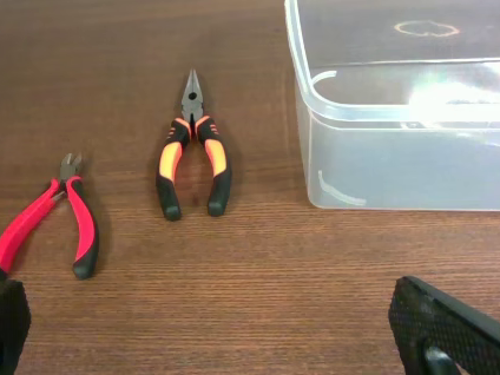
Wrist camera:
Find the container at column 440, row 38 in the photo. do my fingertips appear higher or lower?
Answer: Lower.
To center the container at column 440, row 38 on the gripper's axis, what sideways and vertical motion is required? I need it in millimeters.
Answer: 193mm to the right, 26mm up.
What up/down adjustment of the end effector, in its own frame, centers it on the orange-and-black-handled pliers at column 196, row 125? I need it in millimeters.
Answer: 35mm down.
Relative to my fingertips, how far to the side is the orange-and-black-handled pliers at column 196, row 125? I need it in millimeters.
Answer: 12mm to the left.
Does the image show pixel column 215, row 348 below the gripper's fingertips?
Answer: Yes.
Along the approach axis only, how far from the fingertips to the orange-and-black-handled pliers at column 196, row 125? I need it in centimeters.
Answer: 21.8cm.
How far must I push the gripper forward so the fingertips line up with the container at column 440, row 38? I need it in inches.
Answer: 10.4in.
